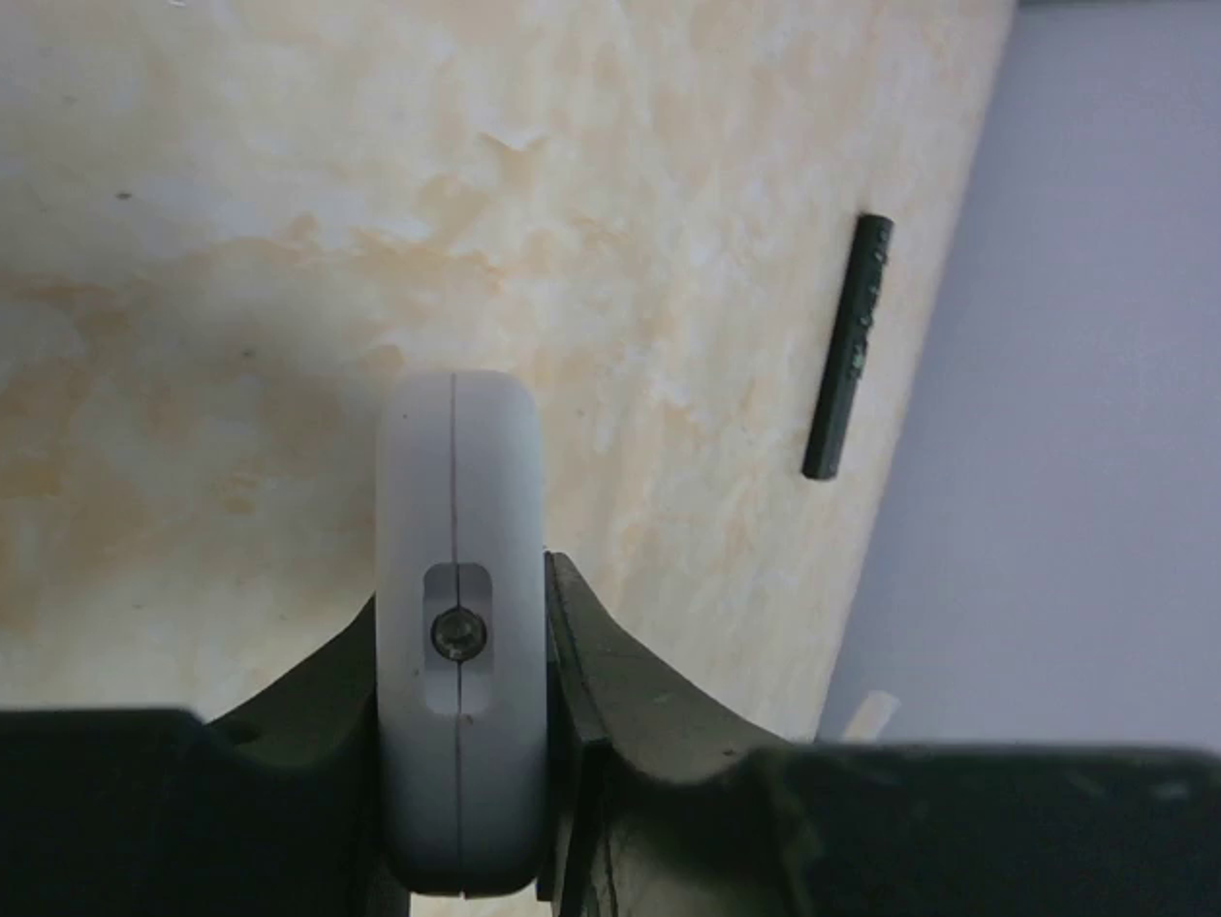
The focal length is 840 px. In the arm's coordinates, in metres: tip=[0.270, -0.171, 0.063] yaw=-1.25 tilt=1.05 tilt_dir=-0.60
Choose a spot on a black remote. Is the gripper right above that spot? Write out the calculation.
Black remote: at (869, 251)
Where the gripper would land: (303, 516)
Gap right in the image ~ 0.401 m
Gap up in the image ~ 0.035 m
Image right, in the arm's axes = (cos(yaw), sin(yaw)) = (cos(-1.25), sin(-1.25)) = (0.315, -0.949)
Image up, in the arm's axes = (-sin(yaw), cos(yaw)) = (0.949, 0.315)
Move = gap right * image right + gap up * image up = 0.401 * (0.315, -0.949) + 0.035 * (0.949, 0.315) = (0.160, -0.370) m
Target = tip + move = (0.270, -0.171) + (0.160, -0.370) = (0.430, -0.541) m
Distance to move = sqrt(0.160**2 + (-0.370)**2) = 0.403 m
Lined up (within 0.02 m)? 0.403 >= 0.02, so no
